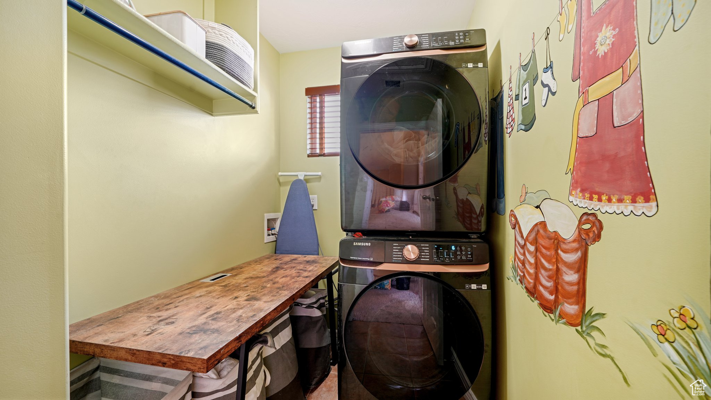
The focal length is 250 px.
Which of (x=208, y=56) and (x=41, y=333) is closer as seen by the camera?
(x=41, y=333)

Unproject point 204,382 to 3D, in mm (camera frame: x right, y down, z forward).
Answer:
(-574, 695, 954)

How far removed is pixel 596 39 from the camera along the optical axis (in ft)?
1.89

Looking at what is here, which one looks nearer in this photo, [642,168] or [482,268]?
[642,168]

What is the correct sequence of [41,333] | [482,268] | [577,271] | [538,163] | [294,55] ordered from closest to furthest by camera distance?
[41,333]
[577,271]
[538,163]
[482,268]
[294,55]

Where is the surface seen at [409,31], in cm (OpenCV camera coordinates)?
(45, -139, 208)

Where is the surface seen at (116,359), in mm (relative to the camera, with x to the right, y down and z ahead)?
(-666, 444, 698)

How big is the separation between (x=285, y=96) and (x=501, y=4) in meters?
1.81

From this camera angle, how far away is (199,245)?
55.6 inches

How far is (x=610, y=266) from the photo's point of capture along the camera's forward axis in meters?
0.54

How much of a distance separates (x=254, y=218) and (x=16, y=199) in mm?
1565

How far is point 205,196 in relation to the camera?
1467 millimetres

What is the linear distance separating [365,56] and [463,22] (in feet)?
4.21

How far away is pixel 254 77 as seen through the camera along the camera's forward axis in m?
1.40

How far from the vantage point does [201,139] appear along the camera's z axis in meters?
1.44

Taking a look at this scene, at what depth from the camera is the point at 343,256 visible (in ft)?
3.87

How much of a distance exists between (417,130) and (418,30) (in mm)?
1368

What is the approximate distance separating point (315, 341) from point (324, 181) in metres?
1.28

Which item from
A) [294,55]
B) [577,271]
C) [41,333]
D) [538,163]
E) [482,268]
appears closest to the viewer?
[41,333]

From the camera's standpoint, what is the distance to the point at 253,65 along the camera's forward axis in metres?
1.39

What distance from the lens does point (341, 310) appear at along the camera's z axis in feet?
3.76

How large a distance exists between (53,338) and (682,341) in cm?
105

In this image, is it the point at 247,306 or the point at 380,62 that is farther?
the point at 380,62
